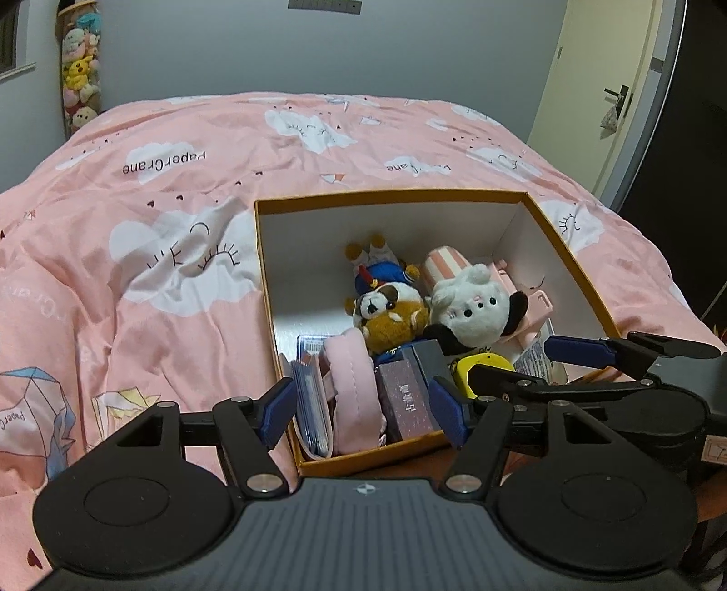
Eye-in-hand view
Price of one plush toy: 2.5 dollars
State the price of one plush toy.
2.5 dollars
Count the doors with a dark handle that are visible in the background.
There is one door with a dark handle.
Which is more close to camera, the pink pouch at [355, 391] or the brown plush at [391, 318]?
The pink pouch
How far from the brown plush at [391, 318] is the surface at [245, 54] (centimeters)?
Approx. 200.8 cm
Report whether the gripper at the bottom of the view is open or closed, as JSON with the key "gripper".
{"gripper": "open"}
Which one is more distant from the lens: the spot at [391, 198] or the surface at [337, 270]?
The surface at [337, 270]
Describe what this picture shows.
A robotic gripper faces an open box of plush toys and small items resting on a pink patterned bedspread, with another black gripper device on the right and a door in the background.
